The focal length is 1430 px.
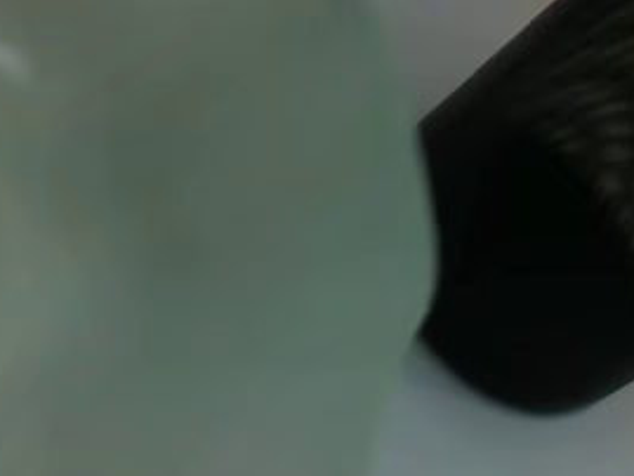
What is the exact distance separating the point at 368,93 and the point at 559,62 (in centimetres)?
4.5

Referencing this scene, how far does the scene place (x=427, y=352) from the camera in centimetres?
32.0

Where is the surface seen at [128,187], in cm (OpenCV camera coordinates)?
(-3.6, -1.0, 27.7)

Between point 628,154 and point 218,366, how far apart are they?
0.09 meters

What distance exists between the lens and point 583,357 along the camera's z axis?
311mm

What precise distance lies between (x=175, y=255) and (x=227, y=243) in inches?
0.47

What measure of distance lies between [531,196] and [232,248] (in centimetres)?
7.0

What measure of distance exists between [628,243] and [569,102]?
1.22 inches

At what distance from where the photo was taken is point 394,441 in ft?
0.99

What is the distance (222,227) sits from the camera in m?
0.26

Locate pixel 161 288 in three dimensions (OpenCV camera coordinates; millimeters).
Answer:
(-29, 9, 266)

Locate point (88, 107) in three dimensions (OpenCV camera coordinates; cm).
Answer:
(-4.5, -2.6, 28.4)

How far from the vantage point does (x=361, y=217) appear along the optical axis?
25.5 centimetres

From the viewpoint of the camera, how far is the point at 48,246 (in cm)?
27.1

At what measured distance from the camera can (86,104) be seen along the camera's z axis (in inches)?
11.18

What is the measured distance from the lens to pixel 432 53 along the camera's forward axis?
369 millimetres

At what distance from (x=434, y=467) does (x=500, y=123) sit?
0.07m

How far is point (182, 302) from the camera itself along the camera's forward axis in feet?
0.85
